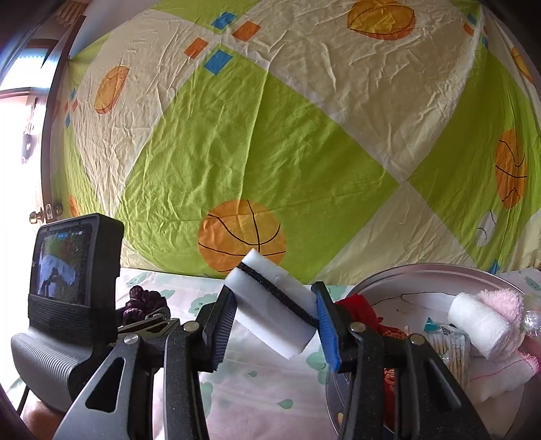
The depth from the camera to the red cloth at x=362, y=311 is 14.0 centimeters.
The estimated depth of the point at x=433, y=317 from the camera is 20.5 centimeters.
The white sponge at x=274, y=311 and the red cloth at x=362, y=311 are 7.5 centimeters apart.
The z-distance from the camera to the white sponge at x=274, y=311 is 11.1 centimeters.
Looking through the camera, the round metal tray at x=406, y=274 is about 24.1 centimeters away.
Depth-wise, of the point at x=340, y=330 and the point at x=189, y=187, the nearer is the point at x=340, y=330.
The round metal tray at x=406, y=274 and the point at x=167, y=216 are 39.1 centimeters apart.
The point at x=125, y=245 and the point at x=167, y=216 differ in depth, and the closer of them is the point at x=167, y=216.
